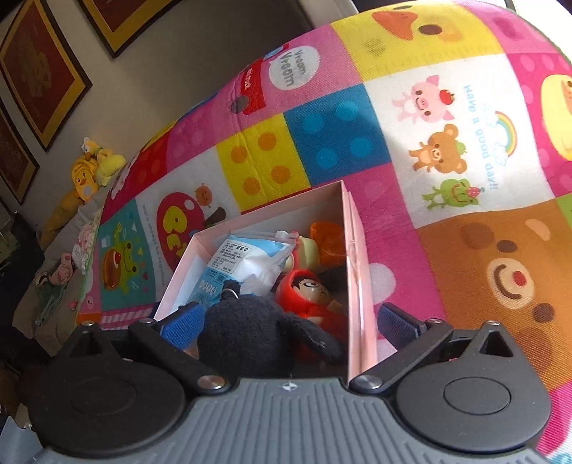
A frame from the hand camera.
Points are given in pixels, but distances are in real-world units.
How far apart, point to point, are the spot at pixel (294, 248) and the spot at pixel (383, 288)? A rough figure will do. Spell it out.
Nine centimetres.
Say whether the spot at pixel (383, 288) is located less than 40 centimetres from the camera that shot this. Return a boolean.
True
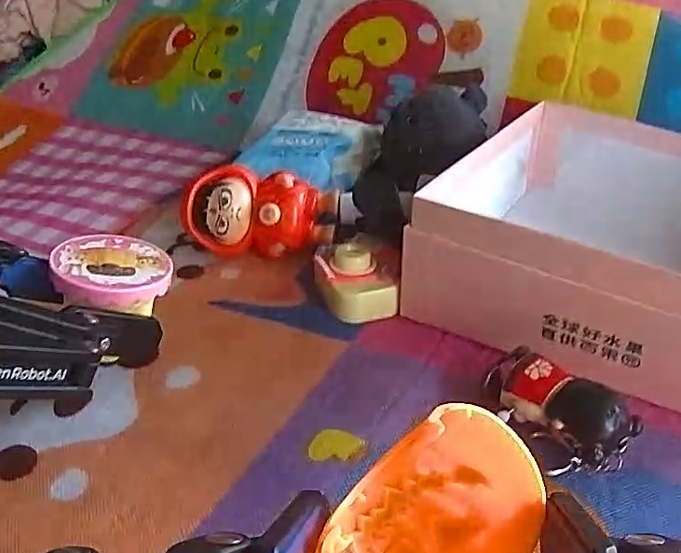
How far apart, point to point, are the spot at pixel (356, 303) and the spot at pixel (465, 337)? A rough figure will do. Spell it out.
Six centimetres.
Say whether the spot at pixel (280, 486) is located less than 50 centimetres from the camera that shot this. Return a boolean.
True
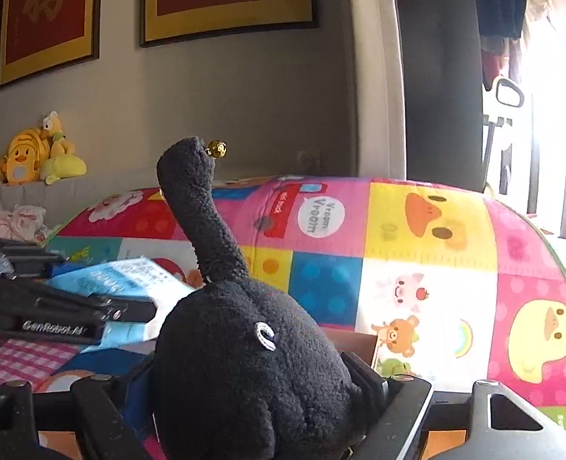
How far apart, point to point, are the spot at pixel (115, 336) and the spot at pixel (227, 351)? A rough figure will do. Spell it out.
Thirteen centimetres.
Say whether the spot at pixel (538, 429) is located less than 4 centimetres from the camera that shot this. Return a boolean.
False
